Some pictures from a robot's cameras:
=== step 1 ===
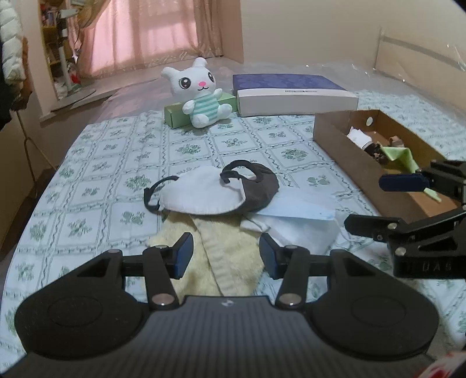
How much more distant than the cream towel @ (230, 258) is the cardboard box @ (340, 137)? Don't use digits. Fourteen centimetres.
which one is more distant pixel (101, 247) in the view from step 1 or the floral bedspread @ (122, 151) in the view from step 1 The floral bedspread @ (122, 151) in the view from step 1.
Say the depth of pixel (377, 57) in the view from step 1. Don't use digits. One hundred thirty centimetres.
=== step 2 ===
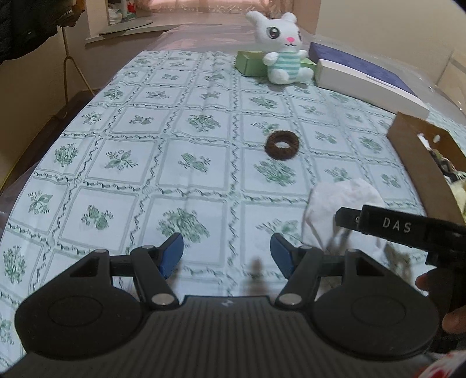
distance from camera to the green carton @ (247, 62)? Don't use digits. Forty-three centimetres.
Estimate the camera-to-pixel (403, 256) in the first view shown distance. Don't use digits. Nine centimetres.
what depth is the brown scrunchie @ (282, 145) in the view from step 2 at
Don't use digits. Thirty centimetres.
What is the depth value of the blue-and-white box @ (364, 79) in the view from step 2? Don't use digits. Forty-one centimetres.
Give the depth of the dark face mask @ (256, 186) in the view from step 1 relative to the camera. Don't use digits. Twenty-four centimetres.
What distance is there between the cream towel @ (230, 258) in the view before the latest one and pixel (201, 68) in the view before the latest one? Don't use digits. Forty-six centimetres.
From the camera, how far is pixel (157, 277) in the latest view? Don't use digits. Seven centimetres.
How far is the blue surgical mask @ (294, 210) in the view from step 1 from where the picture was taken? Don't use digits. Twenty-two centimetres.
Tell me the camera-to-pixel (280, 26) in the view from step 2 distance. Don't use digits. Thirty-six centimetres.
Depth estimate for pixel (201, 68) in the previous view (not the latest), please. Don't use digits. Forty-eight centimetres.
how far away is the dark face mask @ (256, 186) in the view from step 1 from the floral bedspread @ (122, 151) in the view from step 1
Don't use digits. Thirty-five centimetres.
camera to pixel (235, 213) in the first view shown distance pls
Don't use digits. Twenty-two centimetres.
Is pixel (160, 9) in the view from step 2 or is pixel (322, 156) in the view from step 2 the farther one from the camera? Pixel (160, 9) in the view from step 2.
